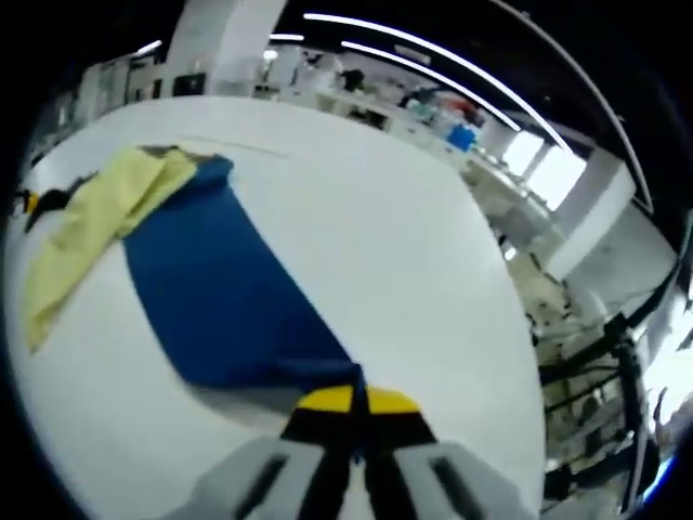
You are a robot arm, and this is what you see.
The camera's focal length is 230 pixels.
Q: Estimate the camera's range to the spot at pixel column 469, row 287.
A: 26.5 centimeters.
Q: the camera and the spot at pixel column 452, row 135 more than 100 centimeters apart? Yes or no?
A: Yes.
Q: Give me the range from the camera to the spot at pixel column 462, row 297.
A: 24.9 centimeters.
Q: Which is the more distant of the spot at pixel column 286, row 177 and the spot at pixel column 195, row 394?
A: The spot at pixel column 286, row 177.
